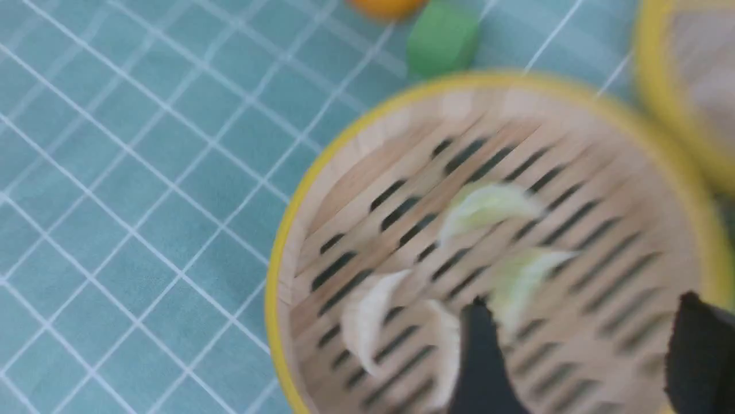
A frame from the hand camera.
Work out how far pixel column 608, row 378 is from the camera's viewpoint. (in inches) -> Approx. 11.7 in.
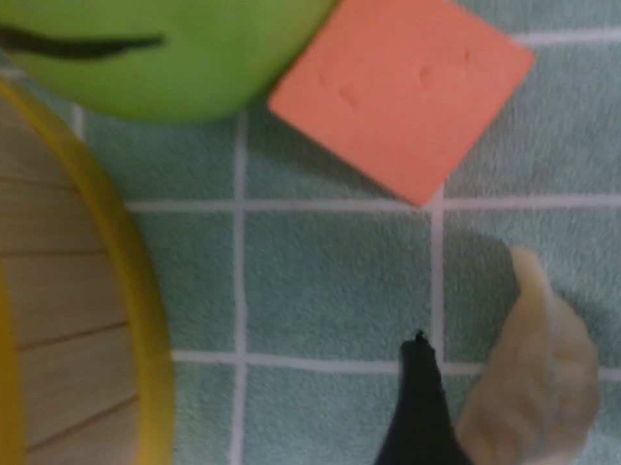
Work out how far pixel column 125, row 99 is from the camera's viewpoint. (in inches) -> Approx. 4.6 in.
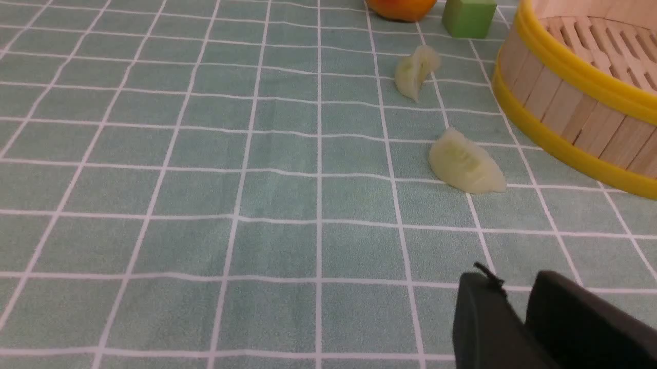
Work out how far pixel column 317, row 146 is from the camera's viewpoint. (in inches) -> Approx. 12.5 in.
